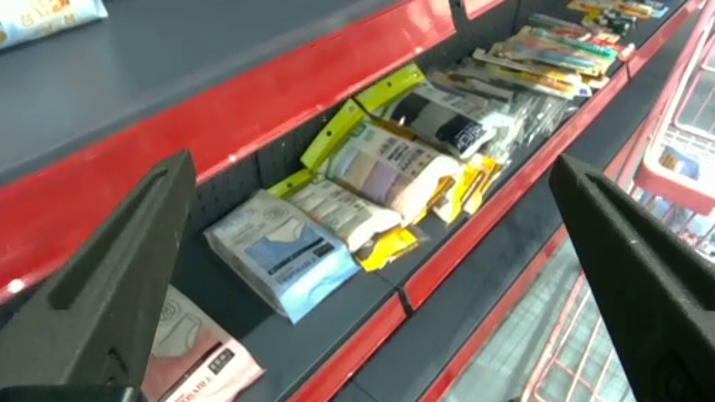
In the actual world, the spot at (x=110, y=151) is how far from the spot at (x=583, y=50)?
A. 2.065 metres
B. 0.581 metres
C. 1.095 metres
C

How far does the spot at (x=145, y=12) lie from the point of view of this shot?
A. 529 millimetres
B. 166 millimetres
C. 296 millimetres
C

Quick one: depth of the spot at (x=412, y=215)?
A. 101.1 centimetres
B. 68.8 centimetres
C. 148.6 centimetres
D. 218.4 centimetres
B

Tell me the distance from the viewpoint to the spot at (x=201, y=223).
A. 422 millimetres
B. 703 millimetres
B

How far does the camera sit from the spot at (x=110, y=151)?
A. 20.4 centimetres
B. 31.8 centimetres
A

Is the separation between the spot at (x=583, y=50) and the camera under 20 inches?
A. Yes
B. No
B

